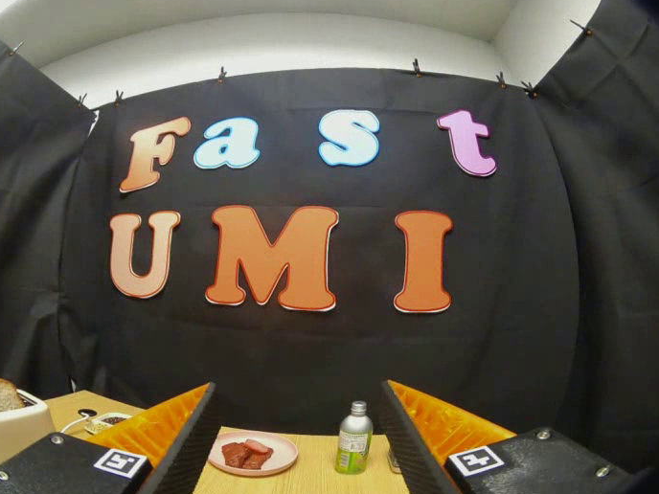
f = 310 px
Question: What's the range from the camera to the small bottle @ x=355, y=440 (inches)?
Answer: Roughly 17.8 in

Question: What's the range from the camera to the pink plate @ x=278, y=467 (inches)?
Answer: Roughly 17.5 in

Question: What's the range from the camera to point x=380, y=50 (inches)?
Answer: Roughly 44.6 in

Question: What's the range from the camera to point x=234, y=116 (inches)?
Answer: Roughly 40.3 in

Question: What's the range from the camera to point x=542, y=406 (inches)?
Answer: Roughly 26.6 in

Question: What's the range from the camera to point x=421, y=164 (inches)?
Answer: Roughly 35.6 in

